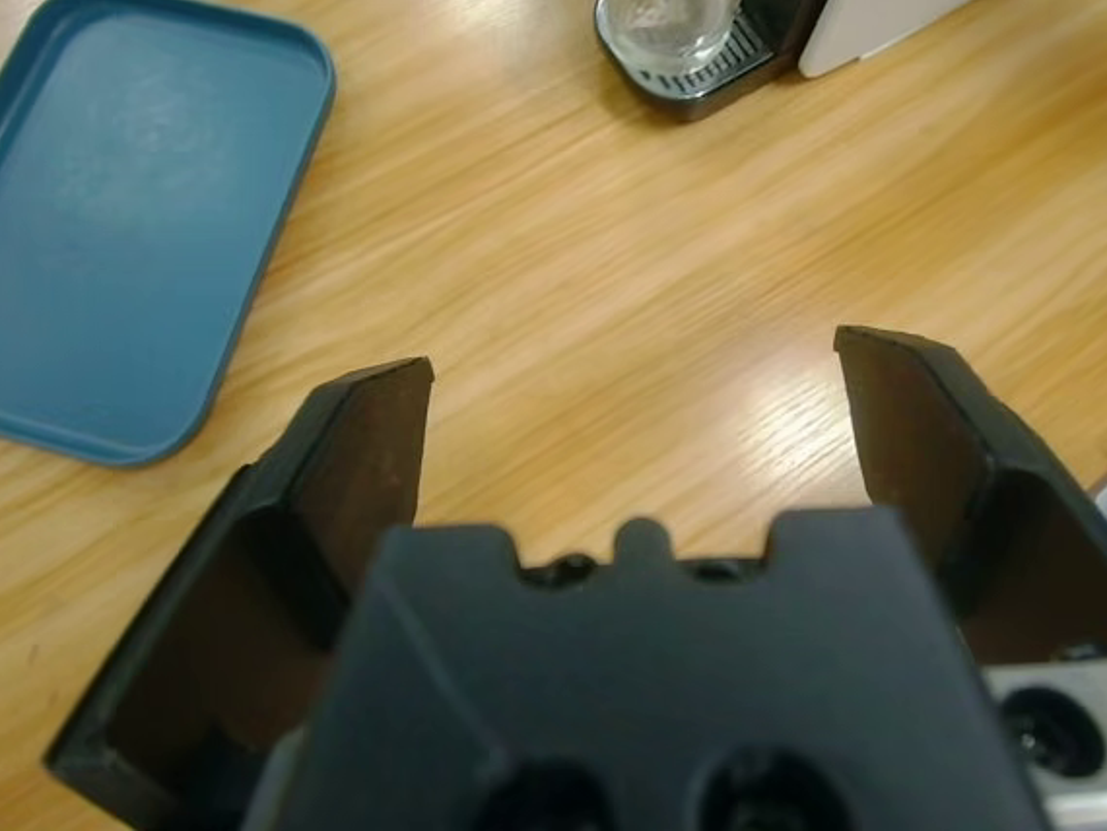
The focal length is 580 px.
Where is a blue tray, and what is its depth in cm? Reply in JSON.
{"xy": [158, 121], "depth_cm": 29.4}
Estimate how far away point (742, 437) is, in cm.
29.3
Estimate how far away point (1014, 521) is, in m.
0.076
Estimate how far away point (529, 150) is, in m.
0.312
